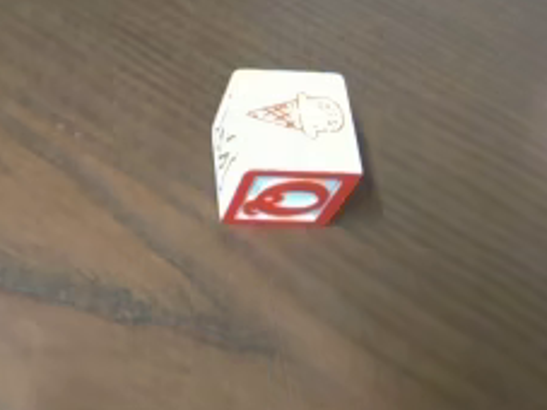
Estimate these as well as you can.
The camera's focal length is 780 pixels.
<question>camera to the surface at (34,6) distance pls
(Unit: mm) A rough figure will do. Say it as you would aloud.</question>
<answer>Two hundred thirty-three millimetres</answer>
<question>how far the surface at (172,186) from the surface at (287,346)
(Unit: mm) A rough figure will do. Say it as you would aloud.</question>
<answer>Fifty-three millimetres</answer>
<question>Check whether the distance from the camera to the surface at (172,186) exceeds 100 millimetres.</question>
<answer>Yes</answer>
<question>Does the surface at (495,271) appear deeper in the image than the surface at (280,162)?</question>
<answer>Yes</answer>
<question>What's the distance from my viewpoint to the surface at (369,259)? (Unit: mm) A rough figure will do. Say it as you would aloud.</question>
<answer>Two hundred twenty-one millimetres</answer>
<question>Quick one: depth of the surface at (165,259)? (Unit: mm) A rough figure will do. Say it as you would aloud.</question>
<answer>Two hundred four millimetres</answer>
